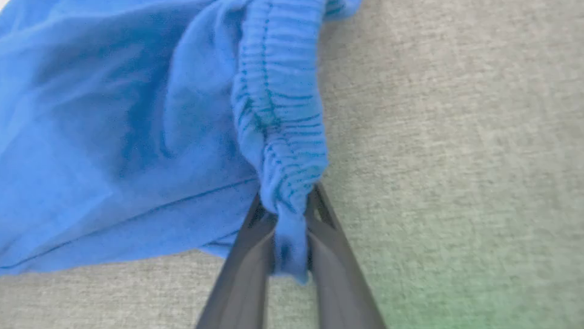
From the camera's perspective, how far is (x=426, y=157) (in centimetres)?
9.6

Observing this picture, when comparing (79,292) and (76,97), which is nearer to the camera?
(76,97)

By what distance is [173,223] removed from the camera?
10.4 centimetres

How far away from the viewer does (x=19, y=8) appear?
10.2 centimetres

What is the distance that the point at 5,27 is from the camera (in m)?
0.107

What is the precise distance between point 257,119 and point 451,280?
2.78 inches

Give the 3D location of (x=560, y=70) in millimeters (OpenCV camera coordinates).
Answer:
(88, -31, 94)

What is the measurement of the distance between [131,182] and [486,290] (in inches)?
4.32

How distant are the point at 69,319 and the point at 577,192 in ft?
0.572

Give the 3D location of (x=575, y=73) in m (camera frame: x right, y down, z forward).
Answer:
(0.092, -0.030, 0.092)

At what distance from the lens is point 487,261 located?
0.277 ft

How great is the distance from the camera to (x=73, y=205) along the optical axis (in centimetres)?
9.7

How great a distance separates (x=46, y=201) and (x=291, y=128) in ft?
0.280

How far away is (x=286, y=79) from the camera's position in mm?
79

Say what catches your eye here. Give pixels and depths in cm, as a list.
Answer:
- ribbed leg hem [282,109]: 8.1 cm

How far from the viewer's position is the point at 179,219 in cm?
10.3
